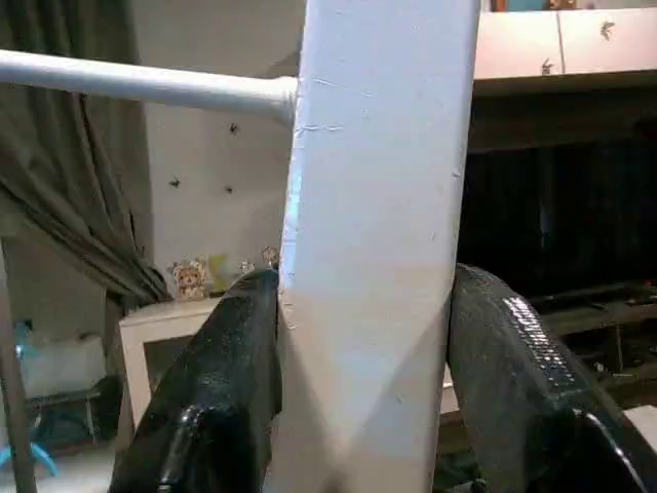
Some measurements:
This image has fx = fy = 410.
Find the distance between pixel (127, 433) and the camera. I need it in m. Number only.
1.34

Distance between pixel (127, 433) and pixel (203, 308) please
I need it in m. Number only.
0.56

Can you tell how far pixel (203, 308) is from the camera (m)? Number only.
1.18

